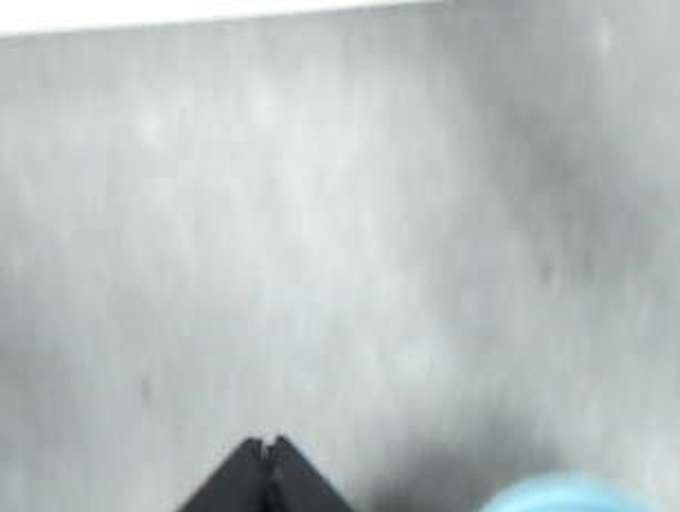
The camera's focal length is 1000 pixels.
> Where along the depth axis is the spot at pixel (488, 353), counting from the camera (centimeters)? Round it.
42
> So how far away from us is the spot at pixel (324, 493) in this picture (centimeters)? Round it.
11
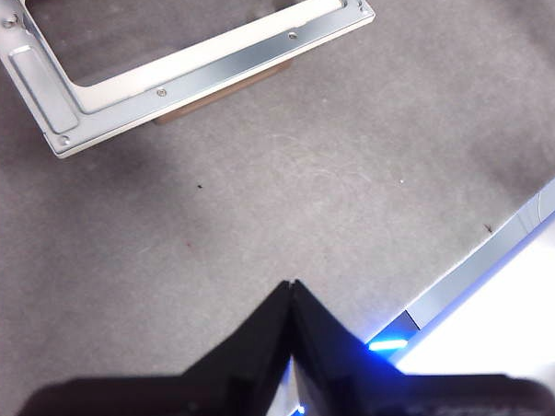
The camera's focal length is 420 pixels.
> Where along the depth axis is the spot at pixel (428, 412), counting from the camera (centimeters)? Round it.
5
> So how far away from us is the spot at pixel (40, 19) in this picture (centimeters)? Round it.
35
